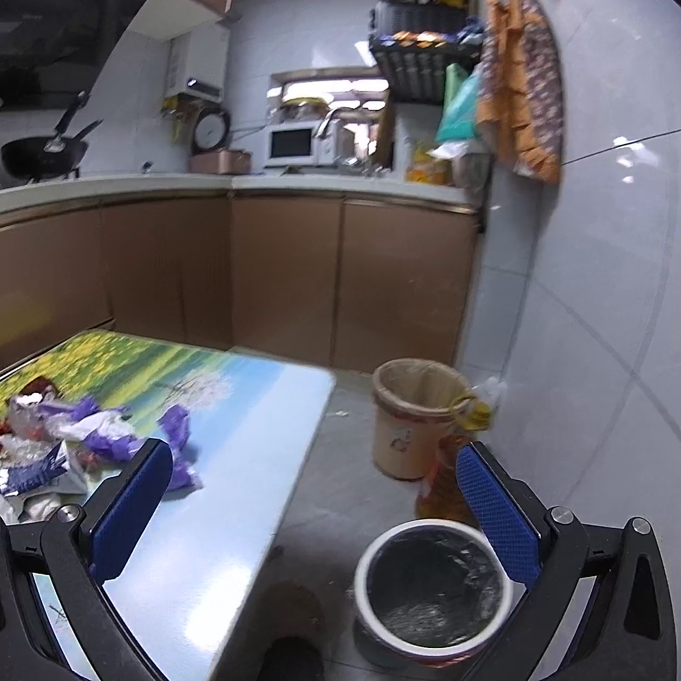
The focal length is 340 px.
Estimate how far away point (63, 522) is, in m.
0.06
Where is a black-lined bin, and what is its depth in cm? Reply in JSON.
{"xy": [434, 589], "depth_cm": 48.2}
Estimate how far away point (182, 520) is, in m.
0.27
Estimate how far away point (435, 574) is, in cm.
48.6
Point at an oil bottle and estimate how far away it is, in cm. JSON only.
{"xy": [449, 464], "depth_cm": 67.0}
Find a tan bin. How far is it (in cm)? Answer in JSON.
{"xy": [416, 416], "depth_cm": 77.1}
